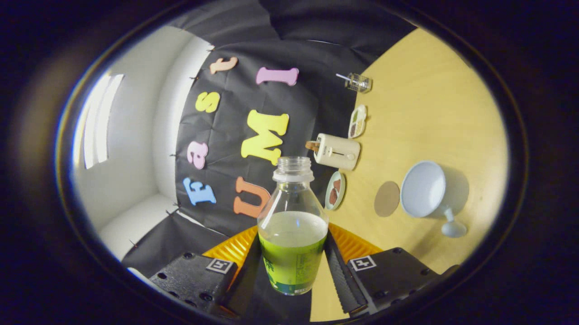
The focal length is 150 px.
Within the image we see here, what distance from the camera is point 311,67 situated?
736 mm

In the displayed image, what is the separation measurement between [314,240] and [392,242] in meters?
0.247

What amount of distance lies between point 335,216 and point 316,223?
56.4 cm

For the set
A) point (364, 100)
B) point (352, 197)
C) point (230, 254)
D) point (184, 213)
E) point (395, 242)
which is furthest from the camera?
point (184, 213)

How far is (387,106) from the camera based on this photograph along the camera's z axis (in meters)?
0.392

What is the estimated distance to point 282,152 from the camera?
2.862 ft

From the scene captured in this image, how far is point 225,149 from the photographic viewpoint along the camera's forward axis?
94.1 cm

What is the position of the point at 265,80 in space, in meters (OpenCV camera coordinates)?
(-0.190, -0.658, 0.802)

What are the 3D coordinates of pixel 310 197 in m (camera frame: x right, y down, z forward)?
(0.013, 0.028, 0.108)

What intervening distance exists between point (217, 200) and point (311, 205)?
1135mm

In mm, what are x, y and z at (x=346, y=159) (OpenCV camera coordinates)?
(204, -26, 535)

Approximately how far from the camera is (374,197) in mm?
361

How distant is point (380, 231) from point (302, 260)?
27.6cm

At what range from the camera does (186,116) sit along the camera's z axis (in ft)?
3.145

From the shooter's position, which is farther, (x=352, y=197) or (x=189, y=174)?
(x=189, y=174)

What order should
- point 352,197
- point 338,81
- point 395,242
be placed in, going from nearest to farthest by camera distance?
point 395,242 < point 352,197 < point 338,81

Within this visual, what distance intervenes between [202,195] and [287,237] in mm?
1236

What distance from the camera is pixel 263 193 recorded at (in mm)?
929

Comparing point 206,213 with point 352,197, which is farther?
point 206,213

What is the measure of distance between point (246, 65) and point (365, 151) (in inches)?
41.77

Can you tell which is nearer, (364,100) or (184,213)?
(364,100)

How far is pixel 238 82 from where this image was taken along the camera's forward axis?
834 mm

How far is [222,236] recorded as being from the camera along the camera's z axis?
2.899 feet
